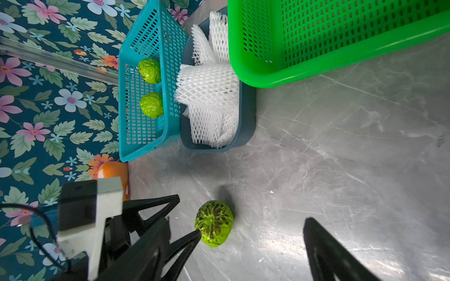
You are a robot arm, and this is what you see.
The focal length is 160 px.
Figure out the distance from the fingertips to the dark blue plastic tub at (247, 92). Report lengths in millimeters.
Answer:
211 millimeters
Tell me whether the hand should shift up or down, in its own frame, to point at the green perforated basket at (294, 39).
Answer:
up
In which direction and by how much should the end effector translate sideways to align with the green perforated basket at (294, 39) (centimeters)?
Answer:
right 10.1 centimeters
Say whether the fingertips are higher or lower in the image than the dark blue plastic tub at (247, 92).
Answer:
lower
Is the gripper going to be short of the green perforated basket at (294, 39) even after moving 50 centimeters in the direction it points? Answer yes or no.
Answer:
no
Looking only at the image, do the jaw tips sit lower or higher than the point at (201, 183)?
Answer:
lower
